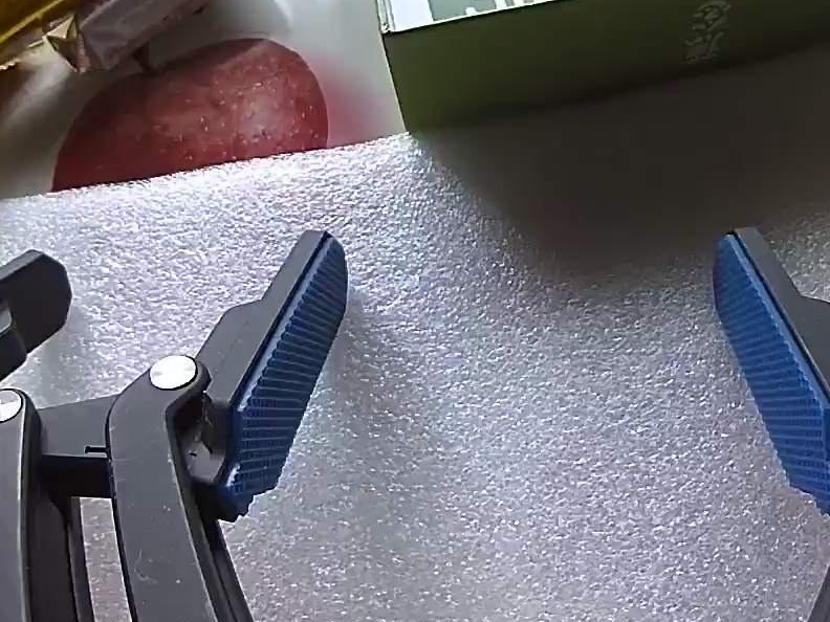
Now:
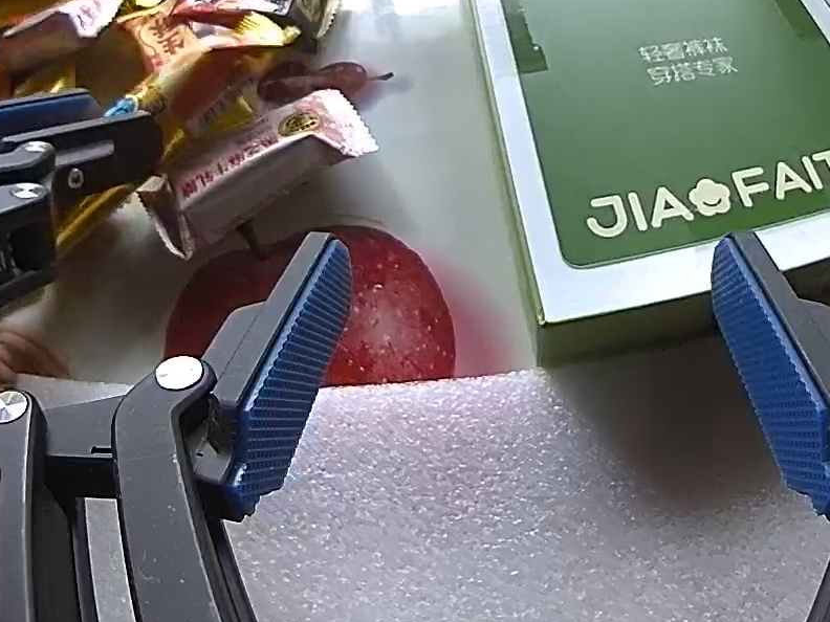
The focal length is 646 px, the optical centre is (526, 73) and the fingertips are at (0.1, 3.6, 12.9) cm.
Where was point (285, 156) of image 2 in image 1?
out of view
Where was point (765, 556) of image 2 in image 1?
[695, 346]
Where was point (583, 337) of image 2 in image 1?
[444, 68]
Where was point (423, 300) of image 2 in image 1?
[300, 90]
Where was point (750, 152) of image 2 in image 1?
out of view
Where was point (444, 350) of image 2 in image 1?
[317, 131]
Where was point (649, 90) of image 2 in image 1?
out of view
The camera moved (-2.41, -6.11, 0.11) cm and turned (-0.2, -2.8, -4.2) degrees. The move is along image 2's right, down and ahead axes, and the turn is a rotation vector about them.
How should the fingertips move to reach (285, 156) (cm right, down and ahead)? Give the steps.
Same point in image 1: out of view, so can't triangulate
Estimated depth ≈ 17.6 cm
Right of the camera ≈ -7.0 cm
Down from the camera ≈ 2.4 cm
From the fingertips = (right, down, depth) − fingertips = (-7.0, 2.4, 17.6) − (0.1, 3.6, 12.9) = (-7.1, -1.2, 4.7) cm
Between the fingers? no
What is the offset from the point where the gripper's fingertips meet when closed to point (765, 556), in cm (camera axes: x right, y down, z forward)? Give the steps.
Same point in image 1: (695, 346)
Lens distortion: too large to triangulate
Estimated depth ≈ 11.0 cm
Right of the camera ≈ 5.5 cm
Down from the camera ≈ 11.1 cm
From the fingertips = (right, down, depth) − fingertips = (5.5, 11.1, 11.0) − (0.1, 3.6, 12.9) = (5.4, 7.5, -1.9) cm
Between the fingers? no
